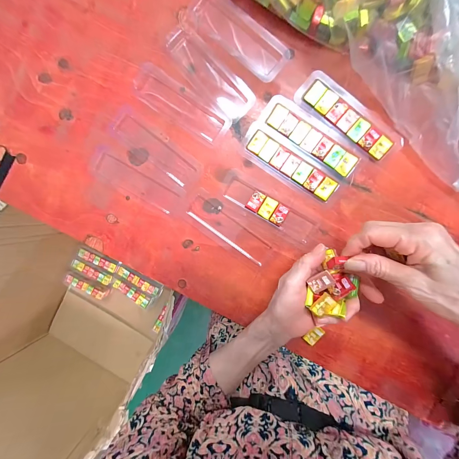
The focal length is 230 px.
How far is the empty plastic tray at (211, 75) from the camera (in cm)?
29.1
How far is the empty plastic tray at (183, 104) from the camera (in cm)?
29.7
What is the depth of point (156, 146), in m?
0.30
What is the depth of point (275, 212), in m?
0.29
